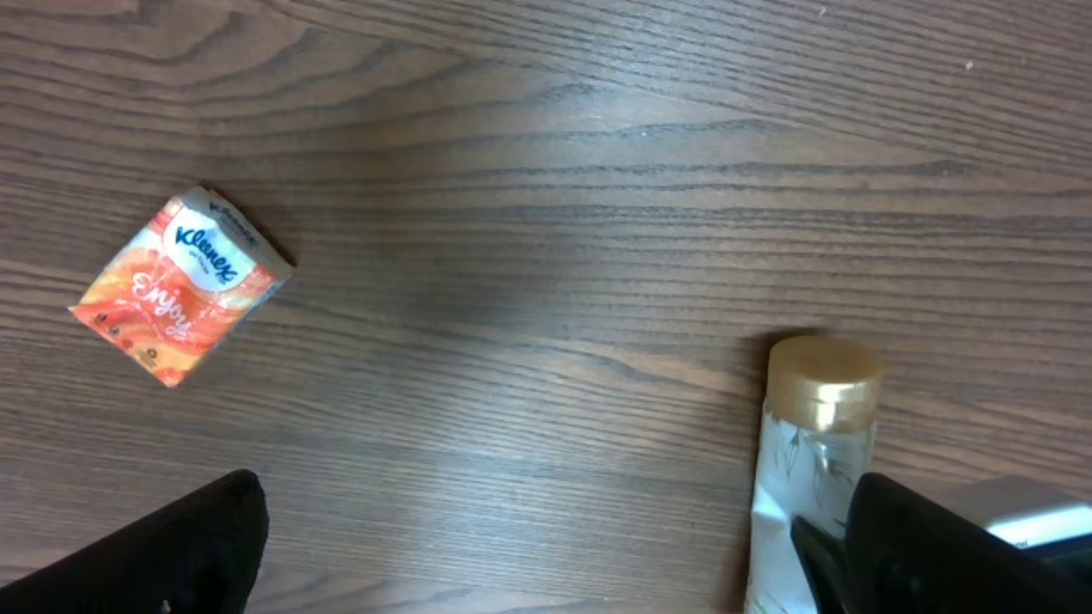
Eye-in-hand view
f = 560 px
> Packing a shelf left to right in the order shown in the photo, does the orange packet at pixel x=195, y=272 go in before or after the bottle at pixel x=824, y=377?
before
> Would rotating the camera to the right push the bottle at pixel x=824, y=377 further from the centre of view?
no
